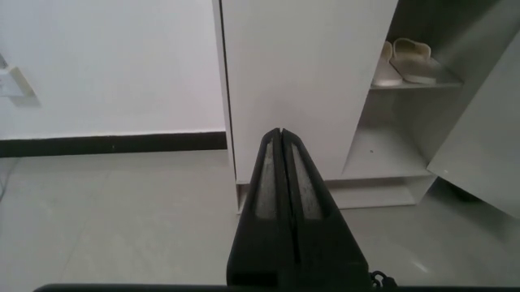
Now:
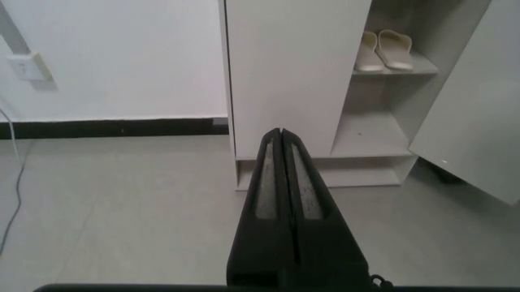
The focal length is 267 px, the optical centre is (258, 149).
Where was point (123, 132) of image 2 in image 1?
[113, 149]
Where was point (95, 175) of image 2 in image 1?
[82, 198]
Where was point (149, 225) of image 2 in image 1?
[141, 255]
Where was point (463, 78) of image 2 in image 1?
[495, 94]
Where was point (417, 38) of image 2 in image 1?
[435, 46]
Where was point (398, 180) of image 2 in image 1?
[414, 200]
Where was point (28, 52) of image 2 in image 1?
[5, 66]
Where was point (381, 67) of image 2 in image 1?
[398, 81]
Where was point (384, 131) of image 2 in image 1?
[398, 148]
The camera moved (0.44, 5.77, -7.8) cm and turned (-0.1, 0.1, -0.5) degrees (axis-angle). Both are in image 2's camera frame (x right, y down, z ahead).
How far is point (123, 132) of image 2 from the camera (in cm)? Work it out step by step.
Match in image 1: (113, 149)
Lens distortion: small
Corrected for the turn = (113, 149) rotated by (0.1, -0.1, 0.5) degrees = (112, 147)
Disparity in y = 147 - 132 = 15 px
Pixels from centre = 147 - 149 = -2 px
Depth = (focal length · move down - pixels from centre · move ahead) / disparity = (267 · 5.77 - (-2) · (-7.8)) / 15 = (1540.59 - 15.6) / 15 = 1524.99 / 15 = 101.7 cm
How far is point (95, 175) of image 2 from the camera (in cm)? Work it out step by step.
Match in image 1: (82, 198)
Lens distortion: small
Corrected for the turn = (82, 198) rotated by (0.1, -0.1, 0.5) degrees = (81, 196)
Disparity in y = 196 - 175 = 21 px
Pixels from centre = 196 - 149 = 47 px
Depth = (focal length · move down - pixels from centre · move ahead) / disparity = (267 · 5.77 - 47 · (-7.8)) / 21 = (1540.59 - (-366.6)) / 21 = 1907.19 / 21 = 90.8 cm
